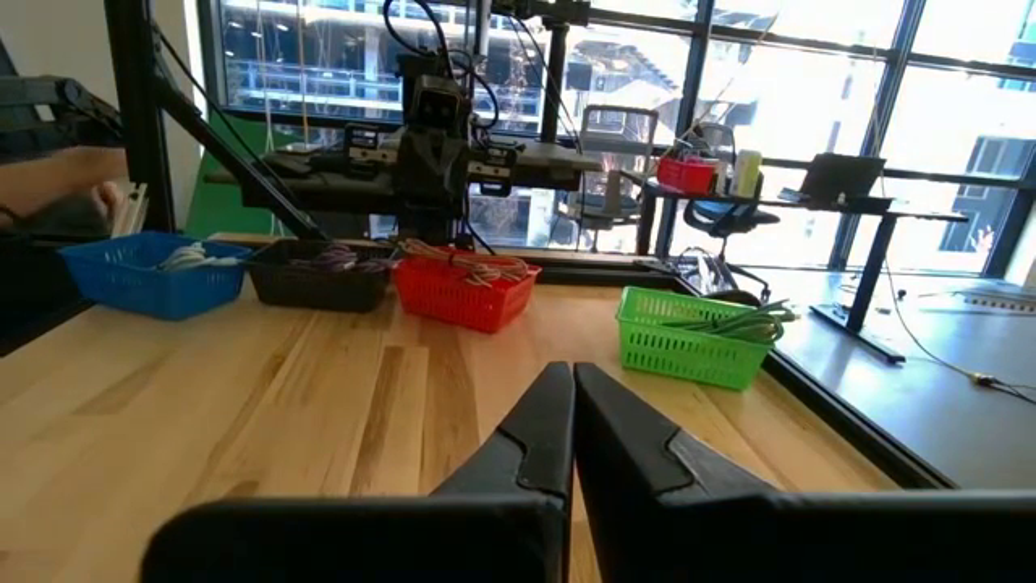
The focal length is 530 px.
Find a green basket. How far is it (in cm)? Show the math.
Pixel: (677, 353)
Edges: (620, 324), (766, 353)
Span in pixels = √((766 − 620)² + (353 − 324)²) = 149 px
Real span ≈ 14.0 cm
Depth = focal length × real span ÷ span in pixels = 530 × 14.0 ÷ 149 = 49.8 cm
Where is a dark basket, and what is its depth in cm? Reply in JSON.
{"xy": [293, 285], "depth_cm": 59.5}
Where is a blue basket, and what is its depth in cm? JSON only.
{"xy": [117, 276], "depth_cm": 54.3}
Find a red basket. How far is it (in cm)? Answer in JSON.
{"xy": [685, 177], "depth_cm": 240.6}
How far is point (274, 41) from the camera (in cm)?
308.8
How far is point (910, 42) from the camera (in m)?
3.632
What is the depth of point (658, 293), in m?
0.611
